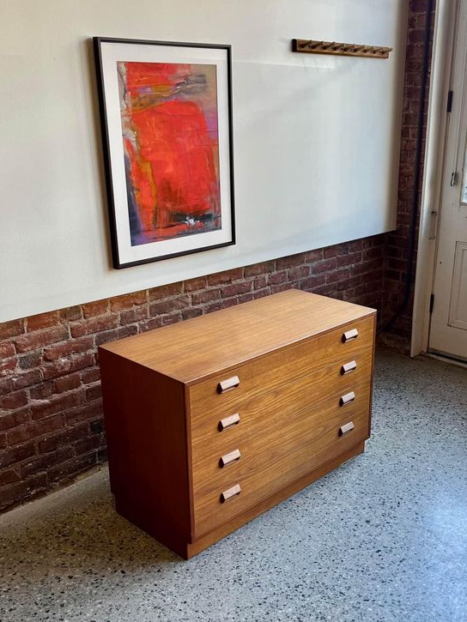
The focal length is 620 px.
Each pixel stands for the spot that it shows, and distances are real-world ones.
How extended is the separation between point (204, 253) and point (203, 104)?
0.66 metres

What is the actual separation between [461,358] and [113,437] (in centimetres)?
247

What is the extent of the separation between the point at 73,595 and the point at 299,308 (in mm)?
1460

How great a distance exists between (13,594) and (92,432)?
0.78 m

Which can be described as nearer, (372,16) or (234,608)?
(234,608)

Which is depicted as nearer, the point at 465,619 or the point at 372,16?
the point at 465,619

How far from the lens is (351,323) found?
8.65 feet

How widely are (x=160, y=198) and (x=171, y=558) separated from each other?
145 centimetres

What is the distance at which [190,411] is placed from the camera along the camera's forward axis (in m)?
2.08

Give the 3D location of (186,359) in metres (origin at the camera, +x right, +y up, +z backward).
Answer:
(-0.17, -0.17, -2.24)

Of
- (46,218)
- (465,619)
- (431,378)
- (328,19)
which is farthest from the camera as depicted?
(431,378)

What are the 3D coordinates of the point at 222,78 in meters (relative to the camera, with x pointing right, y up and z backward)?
(-0.05, 1.03, -2.75)

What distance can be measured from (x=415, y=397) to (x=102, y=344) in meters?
1.87

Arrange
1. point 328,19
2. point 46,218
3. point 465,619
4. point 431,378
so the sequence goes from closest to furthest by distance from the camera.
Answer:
point 465,619 → point 46,218 → point 328,19 → point 431,378

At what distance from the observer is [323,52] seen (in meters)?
3.16

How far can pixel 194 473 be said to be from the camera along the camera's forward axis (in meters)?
2.16

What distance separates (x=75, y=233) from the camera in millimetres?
2454

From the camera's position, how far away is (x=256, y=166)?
3015mm

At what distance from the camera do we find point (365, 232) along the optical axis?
147 inches

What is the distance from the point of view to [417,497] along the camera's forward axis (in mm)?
2624

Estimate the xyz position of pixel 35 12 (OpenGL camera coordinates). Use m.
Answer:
(-0.68, 1.03, -2.17)

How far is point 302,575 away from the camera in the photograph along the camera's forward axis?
2199mm

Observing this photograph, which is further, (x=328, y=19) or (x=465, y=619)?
(x=328, y=19)
